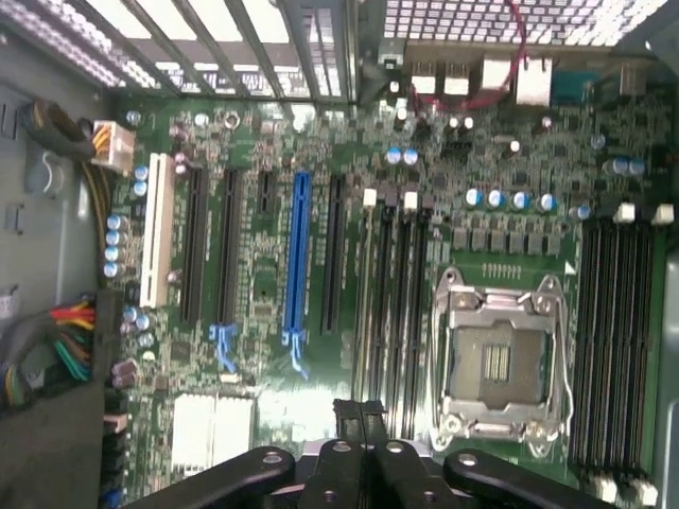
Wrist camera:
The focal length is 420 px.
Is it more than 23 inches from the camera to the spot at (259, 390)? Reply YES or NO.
NO
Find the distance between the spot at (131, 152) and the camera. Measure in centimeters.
The spot at (131, 152) sits about 24.1 centimeters away.
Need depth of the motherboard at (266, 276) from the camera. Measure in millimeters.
The motherboard at (266, 276) sits about 243 millimeters away.
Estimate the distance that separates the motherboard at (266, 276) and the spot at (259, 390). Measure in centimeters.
About 6.7 centimeters apart.
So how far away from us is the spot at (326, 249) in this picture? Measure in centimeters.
The camera is 24.0 centimeters from the spot at (326, 249).
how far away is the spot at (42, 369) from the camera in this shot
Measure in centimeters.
Maybe 20.9 centimeters.
